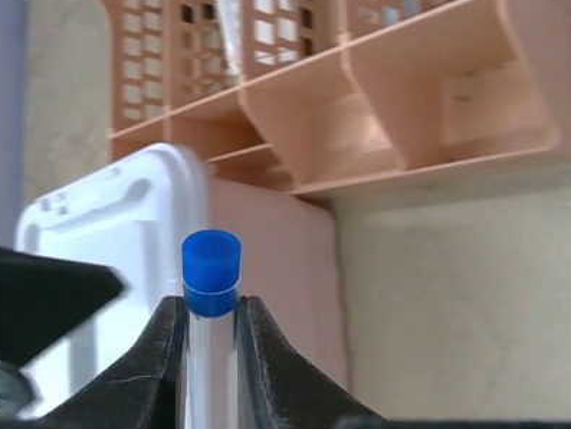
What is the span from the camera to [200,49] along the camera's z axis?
46.2cm

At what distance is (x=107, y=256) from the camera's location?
0.356 metres

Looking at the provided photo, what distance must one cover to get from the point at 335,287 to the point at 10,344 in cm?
22.3

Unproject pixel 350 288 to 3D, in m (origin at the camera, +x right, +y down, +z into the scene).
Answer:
(0.042, 0.050, 0.426)

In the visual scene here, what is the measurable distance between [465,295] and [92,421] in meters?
0.321

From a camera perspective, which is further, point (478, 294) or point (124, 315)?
point (478, 294)

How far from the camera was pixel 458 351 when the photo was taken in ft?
1.207

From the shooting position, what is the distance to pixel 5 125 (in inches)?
34.91

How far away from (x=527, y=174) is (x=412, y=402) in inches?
5.90

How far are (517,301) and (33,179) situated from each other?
0.665 metres

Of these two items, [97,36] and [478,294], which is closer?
[478,294]

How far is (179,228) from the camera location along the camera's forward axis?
311mm

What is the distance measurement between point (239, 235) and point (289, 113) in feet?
0.304

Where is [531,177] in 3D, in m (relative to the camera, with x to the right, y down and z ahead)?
(0.129, -0.019, 0.347)

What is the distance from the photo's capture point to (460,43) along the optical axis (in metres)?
0.328

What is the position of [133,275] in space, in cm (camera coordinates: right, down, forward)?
(-8.3, 3.3, 33.3)

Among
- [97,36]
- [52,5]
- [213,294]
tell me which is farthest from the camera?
[52,5]

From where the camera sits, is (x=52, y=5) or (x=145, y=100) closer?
(x=145, y=100)

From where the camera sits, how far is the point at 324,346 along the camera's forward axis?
15.77 inches

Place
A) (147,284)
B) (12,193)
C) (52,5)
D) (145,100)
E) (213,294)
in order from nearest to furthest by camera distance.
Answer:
(213,294) → (147,284) → (145,100) → (52,5) → (12,193)

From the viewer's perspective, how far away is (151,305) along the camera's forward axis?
31.8cm

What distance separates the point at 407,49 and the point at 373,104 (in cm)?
3.1

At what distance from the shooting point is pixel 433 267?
0.383 meters
